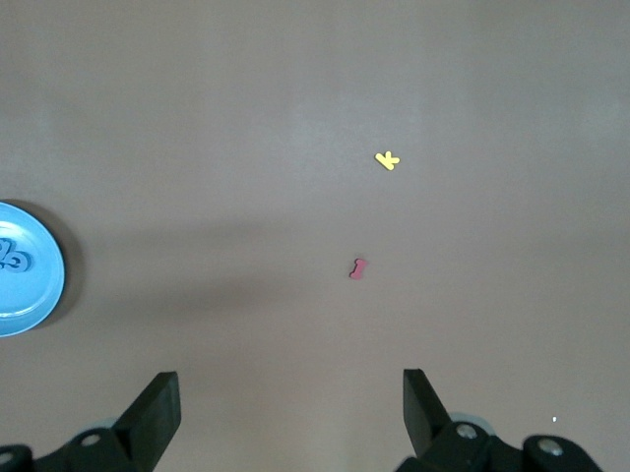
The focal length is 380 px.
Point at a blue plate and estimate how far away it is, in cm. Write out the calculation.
Location: (31, 261)
Edge pixels: (32, 216), (32, 327)
Size in the image = 327 - 216 = 111 px
True size ≈ 16.3 cm
Distance = focal length × true size / size in the image = 380 × 16.3 / 111 = 55.8 cm
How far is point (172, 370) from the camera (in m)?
0.604
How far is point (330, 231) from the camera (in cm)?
59.1
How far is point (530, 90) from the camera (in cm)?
58.5
